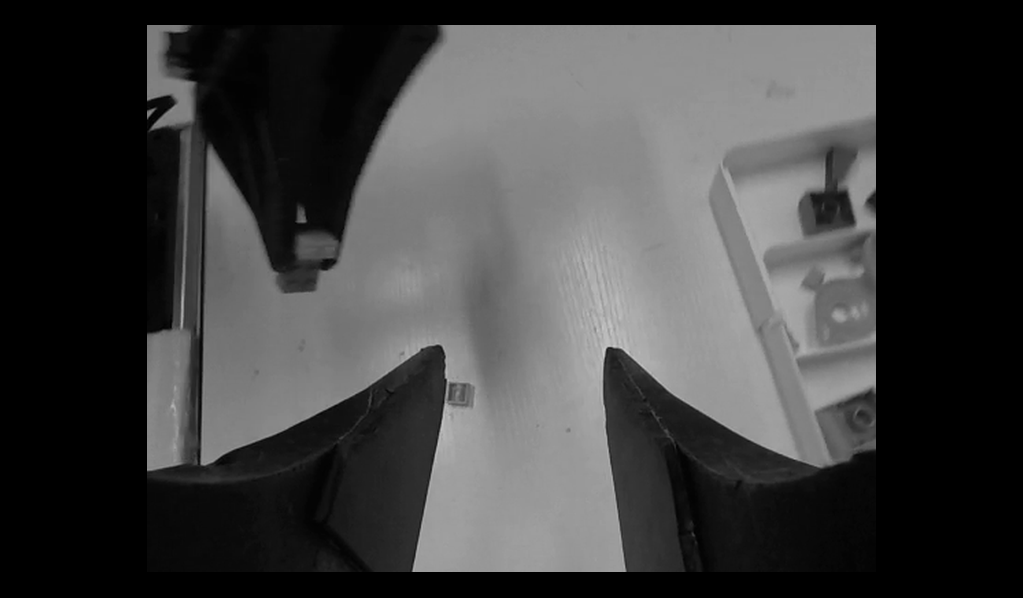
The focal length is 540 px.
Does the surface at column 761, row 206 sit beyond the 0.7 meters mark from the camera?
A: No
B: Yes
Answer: A
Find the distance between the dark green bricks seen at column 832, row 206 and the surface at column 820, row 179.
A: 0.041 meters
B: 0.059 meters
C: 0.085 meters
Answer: A
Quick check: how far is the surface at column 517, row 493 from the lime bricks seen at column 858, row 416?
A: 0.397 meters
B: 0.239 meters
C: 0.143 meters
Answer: B
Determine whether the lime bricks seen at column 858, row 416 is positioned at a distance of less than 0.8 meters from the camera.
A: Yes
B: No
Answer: A
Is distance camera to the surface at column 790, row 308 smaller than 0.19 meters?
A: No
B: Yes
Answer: A
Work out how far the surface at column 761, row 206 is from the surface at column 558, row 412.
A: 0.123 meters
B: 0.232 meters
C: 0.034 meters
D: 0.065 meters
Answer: B
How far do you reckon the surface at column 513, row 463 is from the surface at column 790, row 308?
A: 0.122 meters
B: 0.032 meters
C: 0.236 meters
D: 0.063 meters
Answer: C
